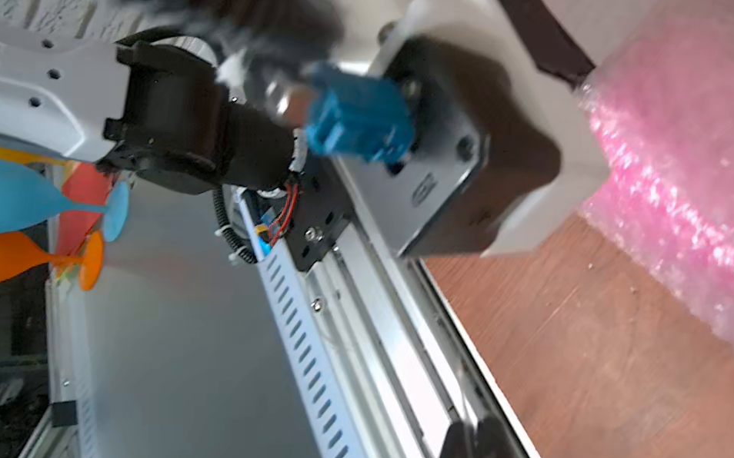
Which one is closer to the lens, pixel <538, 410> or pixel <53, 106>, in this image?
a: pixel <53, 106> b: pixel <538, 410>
b

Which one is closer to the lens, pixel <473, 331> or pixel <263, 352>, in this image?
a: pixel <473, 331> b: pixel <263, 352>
a

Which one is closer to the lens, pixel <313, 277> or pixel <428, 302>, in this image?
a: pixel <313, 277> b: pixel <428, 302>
b

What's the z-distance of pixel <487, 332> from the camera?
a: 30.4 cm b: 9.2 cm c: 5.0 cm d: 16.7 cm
a

